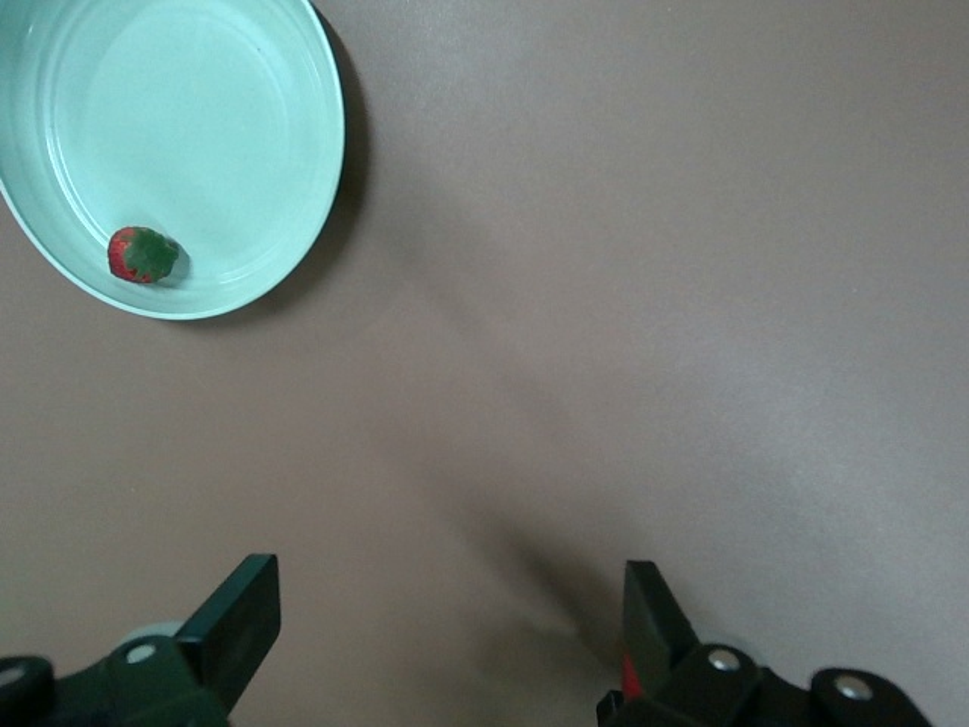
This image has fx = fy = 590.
- Of the two sideways gaps around the red strawberry @ column 143, row 256, is the gap to the left border the larger one?
- no
- Suppose I mirror this picture across its vertical axis. Would the red strawberry @ column 143, row 256 then appear on the left or right?
- right
